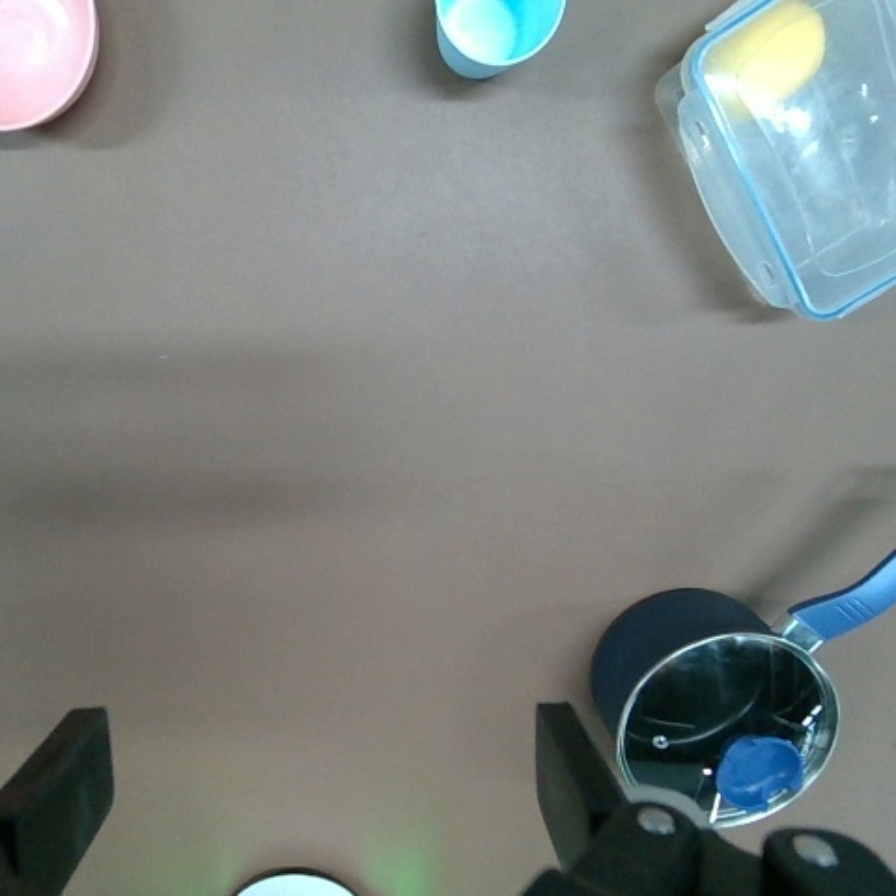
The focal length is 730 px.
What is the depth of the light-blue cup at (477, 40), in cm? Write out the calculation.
Actual size: about 7.0 cm
Endpoints: (437, 40), (549, 40)
Size in pixels = 549 - 437 = 112 px
Distance = focal length * actual size / size in pixels = 730 * 7.0 / 112 = 45.6 cm
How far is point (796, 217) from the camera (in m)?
0.47
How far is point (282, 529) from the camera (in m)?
0.59
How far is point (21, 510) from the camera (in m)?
0.58
